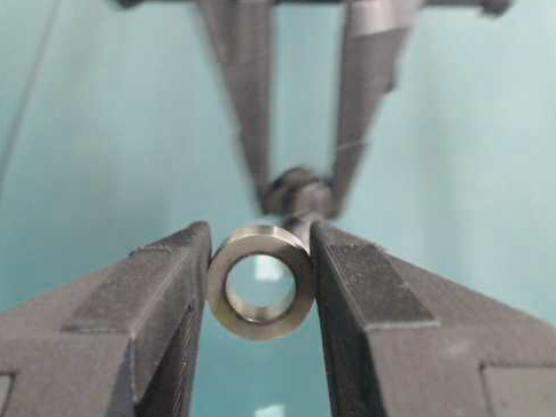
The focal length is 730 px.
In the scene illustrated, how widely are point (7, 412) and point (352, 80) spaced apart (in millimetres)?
135

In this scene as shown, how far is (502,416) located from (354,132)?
0.126m

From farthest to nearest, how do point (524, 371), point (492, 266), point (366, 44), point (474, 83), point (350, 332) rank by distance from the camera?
point (474, 83)
point (492, 266)
point (366, 44)
point (350, 332)
point (524, 371)

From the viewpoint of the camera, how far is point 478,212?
1.207 feet

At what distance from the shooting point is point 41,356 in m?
0.091

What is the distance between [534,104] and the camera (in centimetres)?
41.6

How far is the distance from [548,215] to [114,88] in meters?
0.244

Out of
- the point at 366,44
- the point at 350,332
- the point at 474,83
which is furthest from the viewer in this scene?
the point at 474,83

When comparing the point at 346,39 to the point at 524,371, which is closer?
the point at 524,371

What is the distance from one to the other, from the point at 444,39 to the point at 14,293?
0.290 m

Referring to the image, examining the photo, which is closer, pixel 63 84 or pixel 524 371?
pixel 524 371

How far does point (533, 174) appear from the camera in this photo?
38.4 centimetres

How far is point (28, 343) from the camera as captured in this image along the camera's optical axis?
0.093 m

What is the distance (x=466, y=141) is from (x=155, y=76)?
179 mm

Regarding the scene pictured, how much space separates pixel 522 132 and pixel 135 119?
0.213 meters

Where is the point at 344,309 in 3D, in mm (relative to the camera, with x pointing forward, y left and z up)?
(116, -11, -16)

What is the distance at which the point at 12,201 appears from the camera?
0.362 meters

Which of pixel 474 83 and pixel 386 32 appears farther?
pixel 474 83

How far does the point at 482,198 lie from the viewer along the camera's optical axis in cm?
37.3

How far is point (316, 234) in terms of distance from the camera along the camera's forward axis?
0.495ft

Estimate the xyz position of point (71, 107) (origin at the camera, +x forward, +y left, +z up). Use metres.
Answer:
(0.403, 0.114, 0.056)

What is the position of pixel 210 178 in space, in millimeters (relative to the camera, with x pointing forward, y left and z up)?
(375, 35, 16)

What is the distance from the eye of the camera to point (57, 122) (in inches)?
15.59
